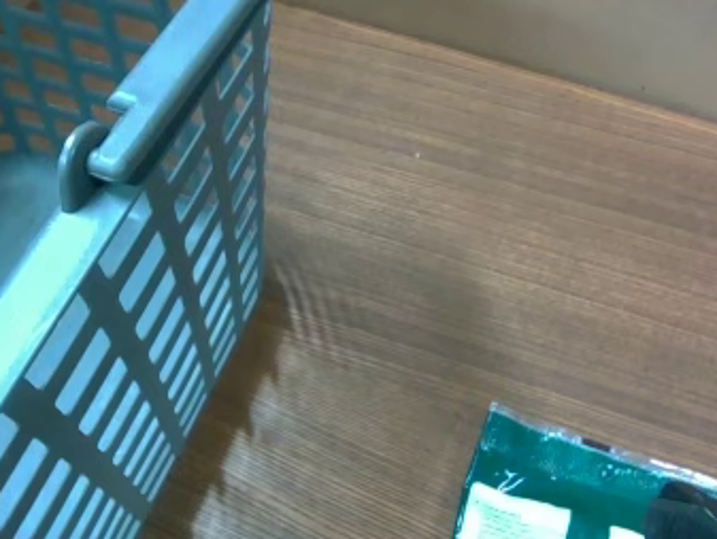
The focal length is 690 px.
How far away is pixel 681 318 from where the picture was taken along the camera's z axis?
449 millimetres

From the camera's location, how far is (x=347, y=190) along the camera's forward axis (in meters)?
0.50

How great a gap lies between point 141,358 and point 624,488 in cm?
27.8

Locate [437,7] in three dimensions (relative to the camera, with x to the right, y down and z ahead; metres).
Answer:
(0.059, -0.201, 0.543)

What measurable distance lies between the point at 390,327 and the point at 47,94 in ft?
0.83

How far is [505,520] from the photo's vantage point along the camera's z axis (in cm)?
37.1

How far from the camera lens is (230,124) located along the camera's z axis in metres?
0.24

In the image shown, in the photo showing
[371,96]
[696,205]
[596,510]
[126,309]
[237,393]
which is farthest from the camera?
[371,96]

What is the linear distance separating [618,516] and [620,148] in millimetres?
264

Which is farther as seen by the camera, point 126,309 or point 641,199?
point 641,199

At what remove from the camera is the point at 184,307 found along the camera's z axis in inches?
10.19

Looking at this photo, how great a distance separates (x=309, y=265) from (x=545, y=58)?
24.8 centimetres

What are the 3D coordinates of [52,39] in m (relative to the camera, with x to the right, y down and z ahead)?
(-0.165, -0.124, 0.357)

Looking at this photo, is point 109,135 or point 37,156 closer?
point 109,135

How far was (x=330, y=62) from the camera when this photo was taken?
56.1cm

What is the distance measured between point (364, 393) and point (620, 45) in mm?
307

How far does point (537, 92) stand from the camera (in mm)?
543

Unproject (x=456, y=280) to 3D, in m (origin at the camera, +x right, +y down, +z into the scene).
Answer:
(0.062, 0.007, 0.460)

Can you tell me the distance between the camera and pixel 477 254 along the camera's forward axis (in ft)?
1.54

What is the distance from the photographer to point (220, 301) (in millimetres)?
311

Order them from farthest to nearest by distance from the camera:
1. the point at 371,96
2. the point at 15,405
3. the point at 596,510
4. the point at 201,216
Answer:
1. the point at 371,96
2. the point at 596,510
3. the point at 201,216
4. the point at 15,405

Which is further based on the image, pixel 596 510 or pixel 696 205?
pixel 696 205

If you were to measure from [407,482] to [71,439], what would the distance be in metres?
0.24
